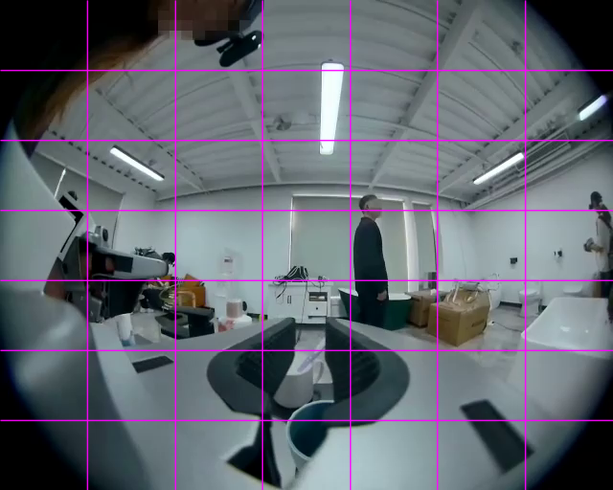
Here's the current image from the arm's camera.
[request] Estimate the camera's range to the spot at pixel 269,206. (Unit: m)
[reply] 3.36m
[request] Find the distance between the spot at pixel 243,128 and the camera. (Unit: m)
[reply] 1.83m
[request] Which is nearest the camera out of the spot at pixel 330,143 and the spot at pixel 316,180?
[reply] The spot at pixel 330,143
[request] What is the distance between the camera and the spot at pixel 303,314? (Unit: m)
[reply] 2.41m
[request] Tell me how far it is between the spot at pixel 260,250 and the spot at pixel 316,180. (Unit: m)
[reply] 2.04m
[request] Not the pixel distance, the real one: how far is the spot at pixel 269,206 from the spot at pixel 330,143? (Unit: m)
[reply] 2.07m
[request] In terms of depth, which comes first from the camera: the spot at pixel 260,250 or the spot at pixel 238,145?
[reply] The spot at pixel 238,145
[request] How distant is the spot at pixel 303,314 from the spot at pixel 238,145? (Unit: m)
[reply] 3.27m
